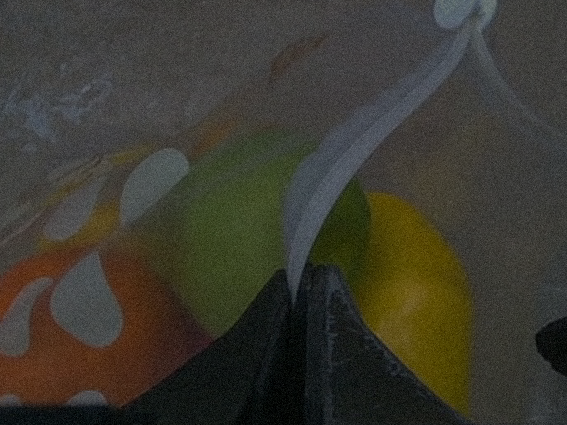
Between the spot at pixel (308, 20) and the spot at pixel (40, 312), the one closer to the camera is the spot at pixel (40, 312).
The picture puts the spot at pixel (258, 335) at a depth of 0.103 metres.
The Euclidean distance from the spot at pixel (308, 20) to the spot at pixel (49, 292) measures 0.221 metres.
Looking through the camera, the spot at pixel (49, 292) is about 0.240 metres away.
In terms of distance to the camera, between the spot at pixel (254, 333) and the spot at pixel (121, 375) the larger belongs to the spot at pixel (121, 375).
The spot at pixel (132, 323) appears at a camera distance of 0.235 metres.
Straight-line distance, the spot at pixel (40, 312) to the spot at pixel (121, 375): 0.033 metres.
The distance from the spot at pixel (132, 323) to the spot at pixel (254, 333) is 0.140 metres.
